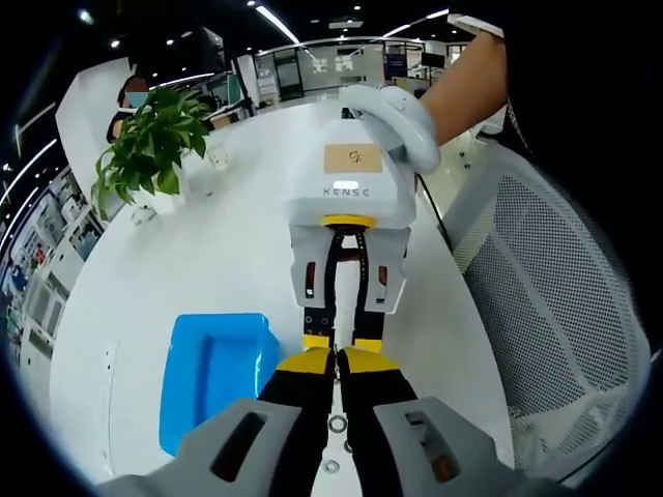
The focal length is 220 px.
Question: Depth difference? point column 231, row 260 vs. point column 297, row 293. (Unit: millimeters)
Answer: 164

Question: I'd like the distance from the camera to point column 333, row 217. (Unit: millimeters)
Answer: 97

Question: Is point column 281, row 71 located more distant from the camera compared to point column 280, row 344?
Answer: Yep.

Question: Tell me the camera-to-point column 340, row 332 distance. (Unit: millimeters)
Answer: 227

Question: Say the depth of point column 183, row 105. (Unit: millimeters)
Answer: 320

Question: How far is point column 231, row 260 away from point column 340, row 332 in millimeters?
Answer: 210

